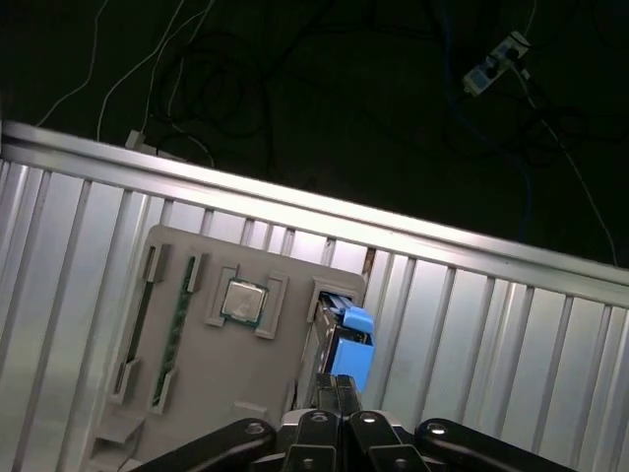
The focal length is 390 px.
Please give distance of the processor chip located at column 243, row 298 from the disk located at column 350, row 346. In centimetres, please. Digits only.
16.2
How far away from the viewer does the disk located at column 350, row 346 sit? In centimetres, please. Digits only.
21.2
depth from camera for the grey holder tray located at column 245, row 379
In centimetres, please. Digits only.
36.0
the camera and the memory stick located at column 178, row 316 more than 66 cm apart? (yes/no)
No.
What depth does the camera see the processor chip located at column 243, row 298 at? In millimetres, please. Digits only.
350
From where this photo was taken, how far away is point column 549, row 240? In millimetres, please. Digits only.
1218
